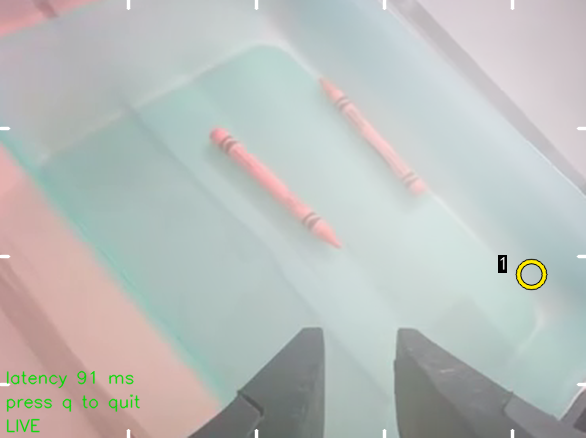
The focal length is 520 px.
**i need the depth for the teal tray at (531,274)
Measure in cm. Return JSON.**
{"result_cm": 29.2}

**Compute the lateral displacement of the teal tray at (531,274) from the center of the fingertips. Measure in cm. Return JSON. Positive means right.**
{"right_cm": 10.9}

